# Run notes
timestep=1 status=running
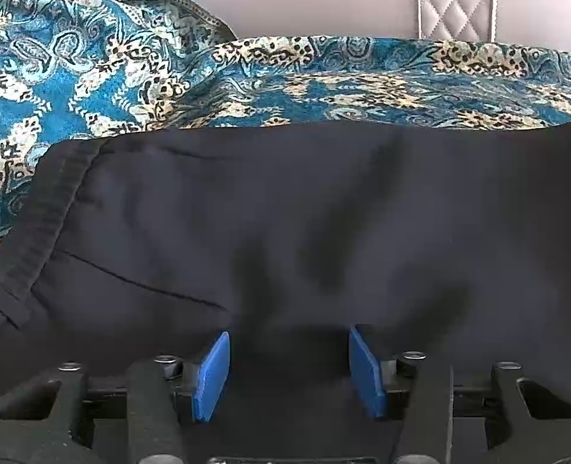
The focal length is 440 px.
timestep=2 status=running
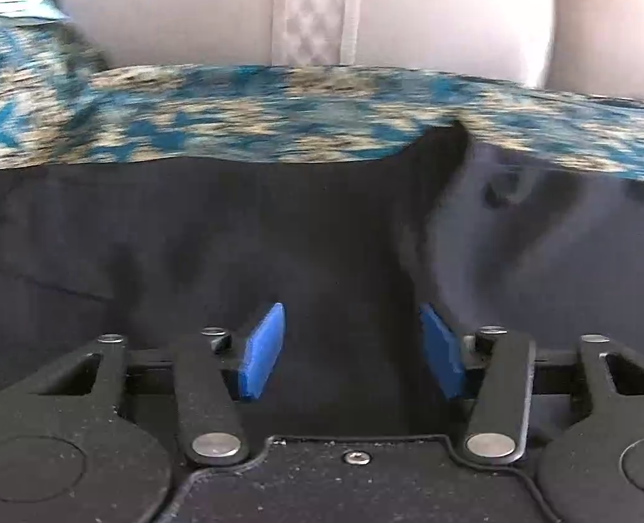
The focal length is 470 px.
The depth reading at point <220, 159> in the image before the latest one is 206 mm.
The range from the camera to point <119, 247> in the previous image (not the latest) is 189 mm.
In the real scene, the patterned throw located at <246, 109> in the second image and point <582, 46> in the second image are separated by 465 mm, point to point.
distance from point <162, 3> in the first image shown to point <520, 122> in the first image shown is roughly 388 mm
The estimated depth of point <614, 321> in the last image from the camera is 247 mm.
